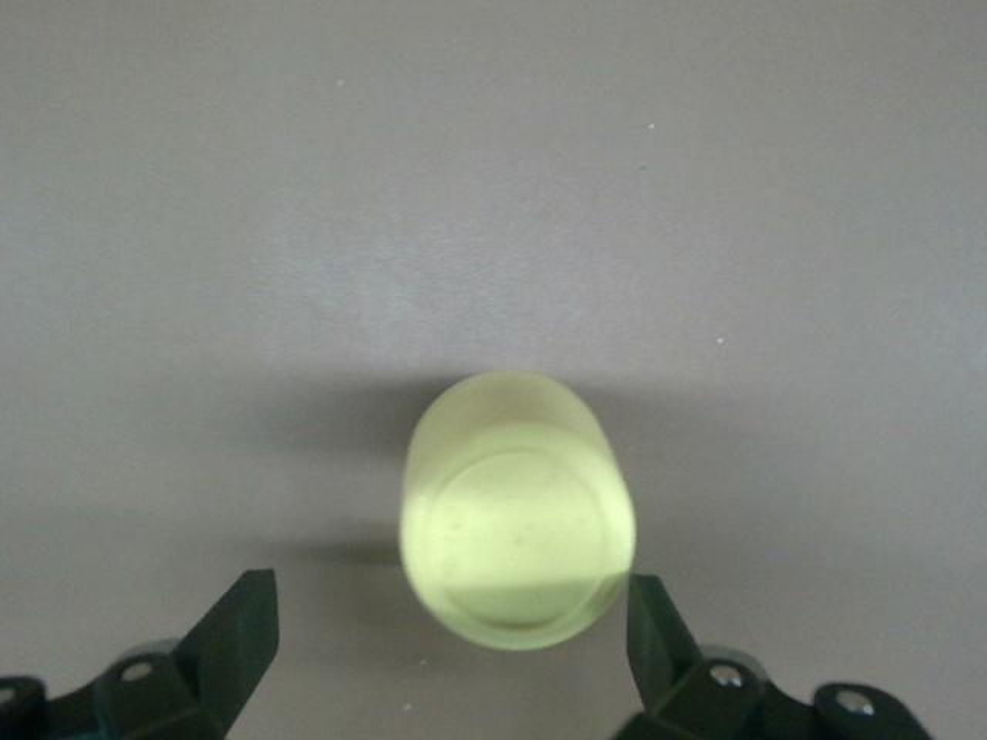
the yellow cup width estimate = 0.06 meters.
